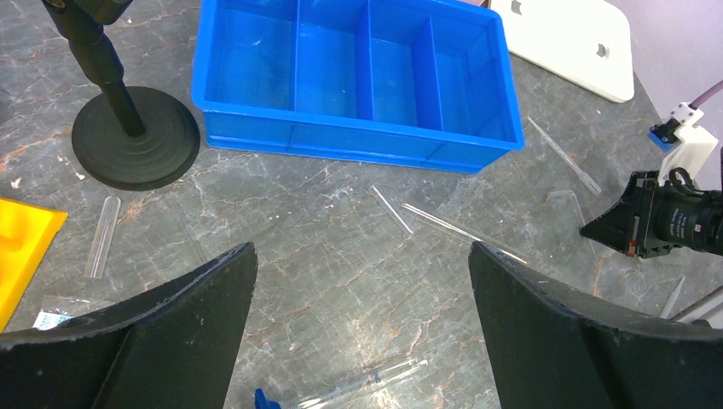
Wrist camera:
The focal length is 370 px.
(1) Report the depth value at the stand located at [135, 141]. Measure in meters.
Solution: Approximately 0.35 m.
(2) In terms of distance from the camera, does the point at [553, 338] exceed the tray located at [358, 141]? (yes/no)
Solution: No.
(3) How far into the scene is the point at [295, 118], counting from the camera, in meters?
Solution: Approximately 0.34 m.
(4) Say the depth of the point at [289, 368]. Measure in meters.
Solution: Approximately 0.35 m.
